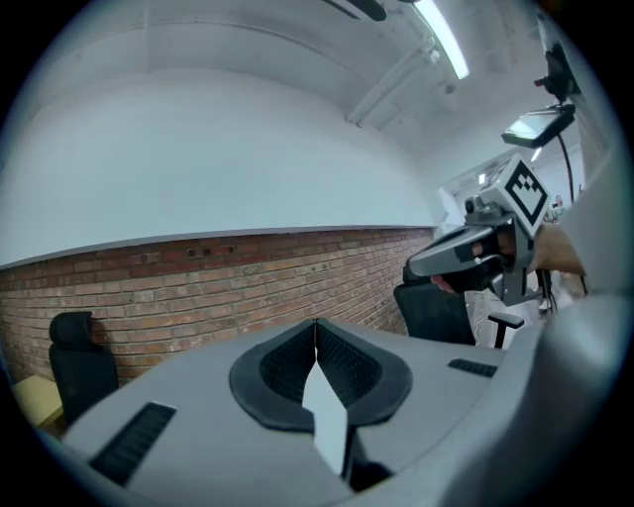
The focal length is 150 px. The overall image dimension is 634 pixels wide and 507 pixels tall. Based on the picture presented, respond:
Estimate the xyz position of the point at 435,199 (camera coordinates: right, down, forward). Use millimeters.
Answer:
(2286, -975, 2310)

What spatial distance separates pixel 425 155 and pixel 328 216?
3.099 meters

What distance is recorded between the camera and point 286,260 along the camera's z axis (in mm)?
812

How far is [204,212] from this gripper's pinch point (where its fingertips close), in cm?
65.0

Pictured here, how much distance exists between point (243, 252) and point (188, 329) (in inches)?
17.36

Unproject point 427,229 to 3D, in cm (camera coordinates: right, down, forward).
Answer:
(196.6, -37.5, 224.4)

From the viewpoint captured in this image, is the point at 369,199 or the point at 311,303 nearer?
the point at 311,303

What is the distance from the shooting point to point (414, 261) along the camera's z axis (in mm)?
151

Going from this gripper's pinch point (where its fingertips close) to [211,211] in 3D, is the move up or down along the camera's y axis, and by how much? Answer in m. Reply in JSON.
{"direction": "up", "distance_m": 0.216}

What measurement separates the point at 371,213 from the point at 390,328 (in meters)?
1.000

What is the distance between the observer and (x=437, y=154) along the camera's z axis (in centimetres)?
212.0

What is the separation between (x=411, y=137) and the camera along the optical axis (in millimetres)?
2186

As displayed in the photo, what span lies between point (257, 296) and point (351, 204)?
832 mm

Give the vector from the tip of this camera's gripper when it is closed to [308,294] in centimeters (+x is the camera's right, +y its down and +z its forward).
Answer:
(-4.6, 19.9, 72.1)

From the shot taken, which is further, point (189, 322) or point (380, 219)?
point (380, 219)

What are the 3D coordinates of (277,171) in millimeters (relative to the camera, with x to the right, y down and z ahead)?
(-205, -433, 750)

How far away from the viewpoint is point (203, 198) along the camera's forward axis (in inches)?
20.63

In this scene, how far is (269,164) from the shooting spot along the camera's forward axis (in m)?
0.734

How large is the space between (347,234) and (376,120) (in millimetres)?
2138

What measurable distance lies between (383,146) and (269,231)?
2173 millimetres

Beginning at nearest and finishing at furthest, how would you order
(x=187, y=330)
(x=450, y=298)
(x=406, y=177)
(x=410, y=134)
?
(x=187, y=330), (x=450, y=298), (x=406, y=177), (x=410, y=134)

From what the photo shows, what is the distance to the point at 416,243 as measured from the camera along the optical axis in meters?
1.810

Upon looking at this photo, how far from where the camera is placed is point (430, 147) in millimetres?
2165

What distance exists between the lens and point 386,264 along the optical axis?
4.243 ft

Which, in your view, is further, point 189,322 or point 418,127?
point 418,127

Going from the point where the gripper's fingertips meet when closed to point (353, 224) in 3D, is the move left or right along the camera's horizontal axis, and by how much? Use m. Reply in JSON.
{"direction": "right", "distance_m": 0.243}

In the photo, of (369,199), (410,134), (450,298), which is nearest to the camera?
(450,298)
